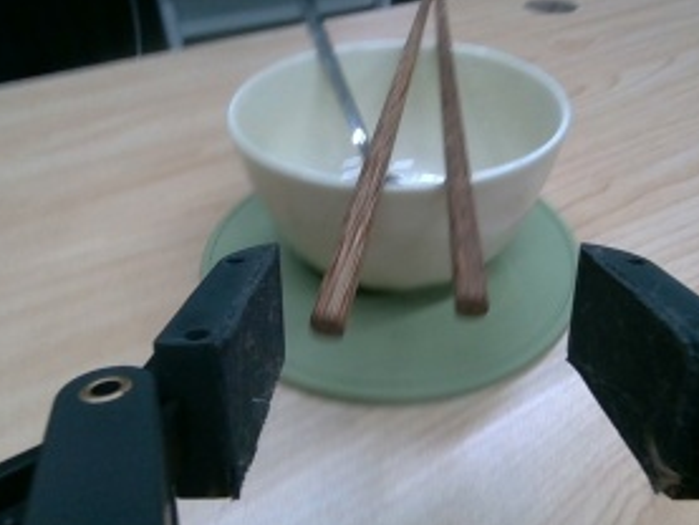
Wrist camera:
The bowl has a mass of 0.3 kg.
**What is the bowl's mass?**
0.3 kg

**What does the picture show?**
A pale bowl holding a metal utensil, with two wooden chopsticks resting across it, sits on a round green mat on a wooden table between two dark gripper fingers.

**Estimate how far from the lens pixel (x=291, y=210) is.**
178 millimeters

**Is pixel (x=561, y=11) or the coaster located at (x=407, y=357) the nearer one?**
The coaster located at (x=407, y=357)

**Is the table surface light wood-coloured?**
Yes, the table has a light wood-grain look.

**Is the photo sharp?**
No, the image is rather soft and blurry.

